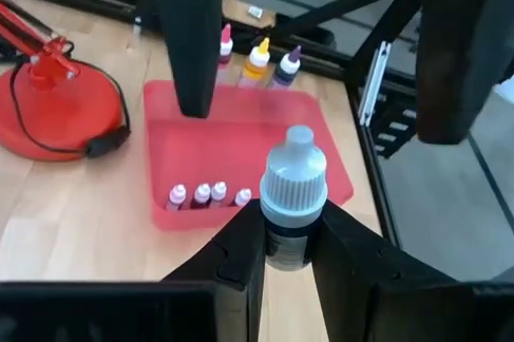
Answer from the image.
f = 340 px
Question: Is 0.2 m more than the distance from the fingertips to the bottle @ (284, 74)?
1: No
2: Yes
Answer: 1

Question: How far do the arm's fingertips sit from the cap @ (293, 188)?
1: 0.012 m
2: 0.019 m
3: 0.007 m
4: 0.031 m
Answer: 4

